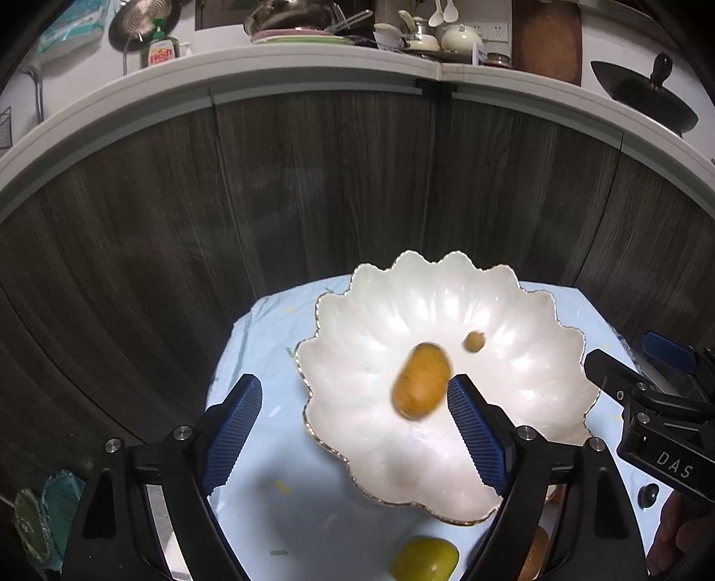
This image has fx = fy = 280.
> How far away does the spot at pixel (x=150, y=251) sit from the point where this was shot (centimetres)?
Roughly 29.0 centimetres.
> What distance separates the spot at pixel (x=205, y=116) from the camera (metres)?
0.242 metres or so.
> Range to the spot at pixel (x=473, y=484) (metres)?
Somewhere near 0.172 metres.
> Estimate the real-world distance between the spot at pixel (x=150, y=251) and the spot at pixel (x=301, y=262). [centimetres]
25.9 centimetres
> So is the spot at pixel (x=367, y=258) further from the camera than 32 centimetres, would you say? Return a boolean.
True
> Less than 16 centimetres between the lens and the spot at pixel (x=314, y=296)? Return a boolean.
False
